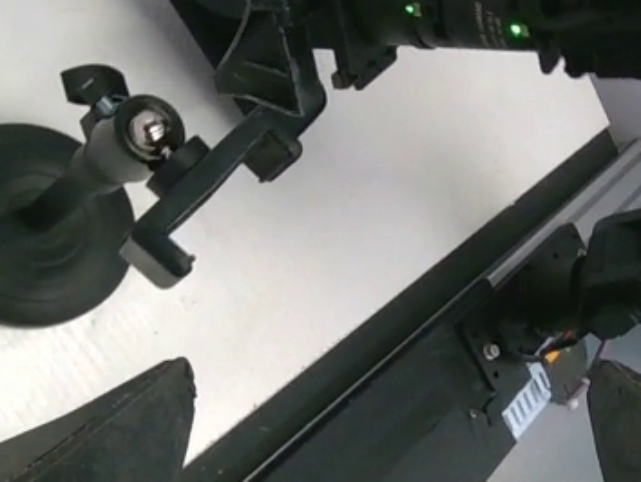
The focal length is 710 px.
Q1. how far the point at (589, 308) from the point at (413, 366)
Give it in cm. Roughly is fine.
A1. About 14 cm.

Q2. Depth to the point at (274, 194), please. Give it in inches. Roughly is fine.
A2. About 20 in.

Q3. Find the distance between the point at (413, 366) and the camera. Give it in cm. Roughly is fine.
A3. About 54 cm.

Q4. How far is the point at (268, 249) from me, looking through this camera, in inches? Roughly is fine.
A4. About 19 in.

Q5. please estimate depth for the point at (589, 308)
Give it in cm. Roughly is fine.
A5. About 53 cm.

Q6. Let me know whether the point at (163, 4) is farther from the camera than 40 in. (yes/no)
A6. No.

